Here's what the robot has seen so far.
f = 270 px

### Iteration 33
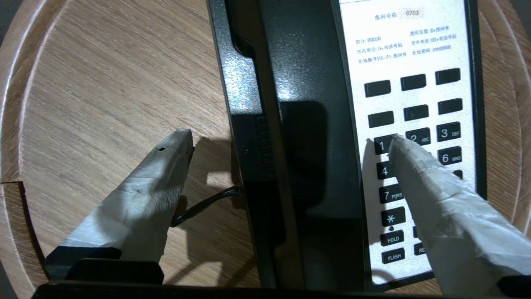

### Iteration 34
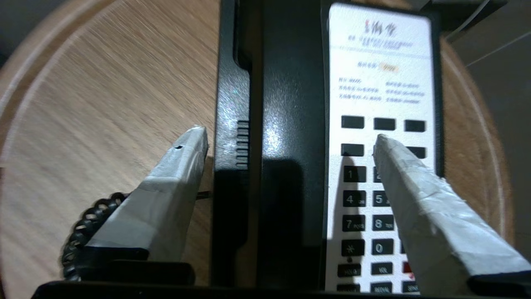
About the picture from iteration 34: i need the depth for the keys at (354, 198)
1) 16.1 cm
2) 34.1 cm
1) 16.1 cm
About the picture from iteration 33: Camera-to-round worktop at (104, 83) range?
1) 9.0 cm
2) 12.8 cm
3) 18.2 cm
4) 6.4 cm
3) 18.2 cm
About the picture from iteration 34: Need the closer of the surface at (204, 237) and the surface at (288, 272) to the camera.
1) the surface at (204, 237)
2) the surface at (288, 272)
2) the surface at (288, 272)
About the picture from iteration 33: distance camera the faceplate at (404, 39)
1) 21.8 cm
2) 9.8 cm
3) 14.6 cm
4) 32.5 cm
3) 14.6 cm
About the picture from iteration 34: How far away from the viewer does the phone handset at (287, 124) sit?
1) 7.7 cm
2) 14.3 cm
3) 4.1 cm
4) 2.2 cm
2) 14.3 cm
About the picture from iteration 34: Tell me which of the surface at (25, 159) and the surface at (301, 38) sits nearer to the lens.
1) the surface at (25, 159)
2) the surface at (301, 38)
2) the surface at (301, 38)
